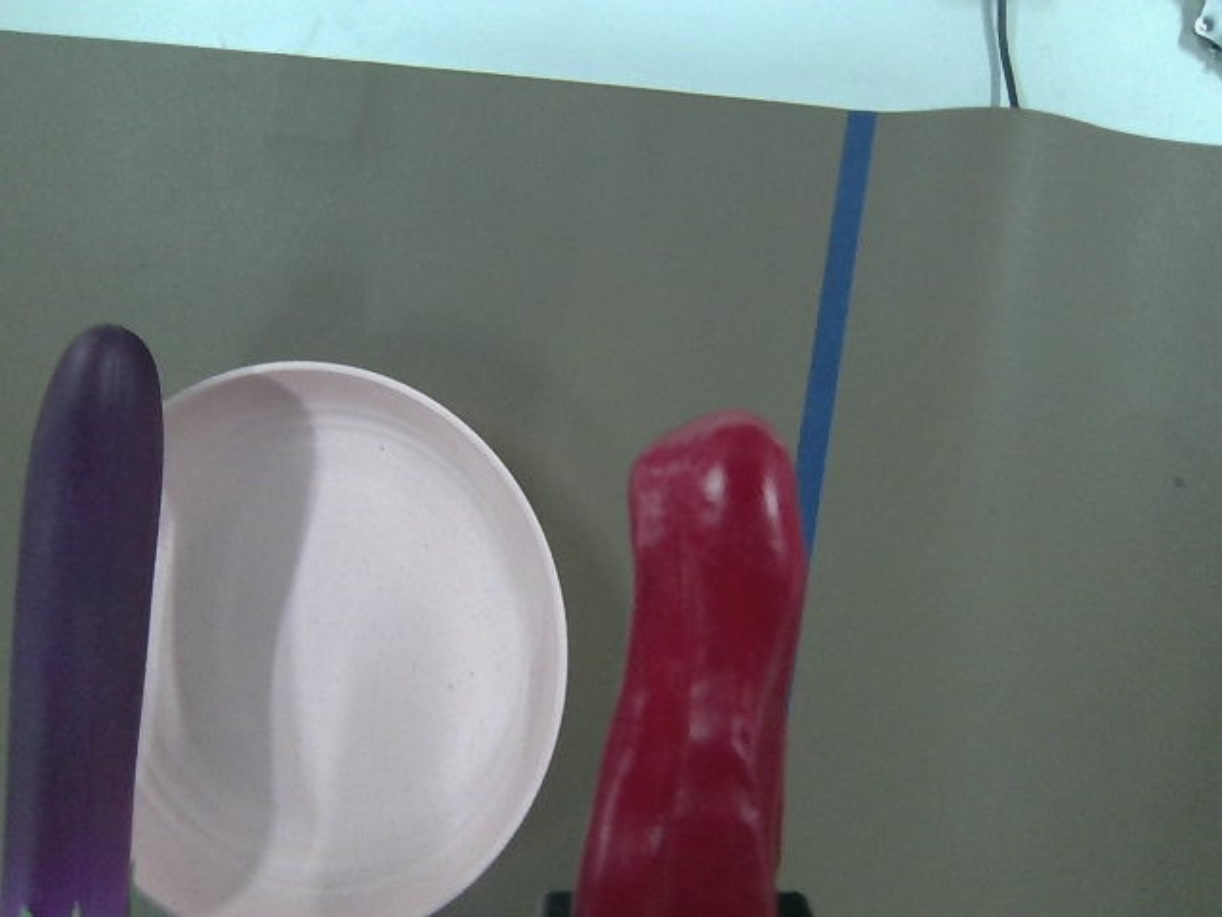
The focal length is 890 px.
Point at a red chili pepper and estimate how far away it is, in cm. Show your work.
Position in the image: (703, 648)
Edges: (626, 662), (792, 678)
Span in pixels = √((792 − 626)² + (678 − 662)²) = 167 px
Actual span ≈ 2.8 cm
Depth = focal length × actual span ÷ span in pixels = 890 × 2.8 ÷ 167 = 14.9 cm
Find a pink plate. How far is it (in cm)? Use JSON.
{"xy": [365, 631], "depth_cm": 32.7}
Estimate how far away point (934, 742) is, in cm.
30.0
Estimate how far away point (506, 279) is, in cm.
33.9
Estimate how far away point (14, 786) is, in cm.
28.2
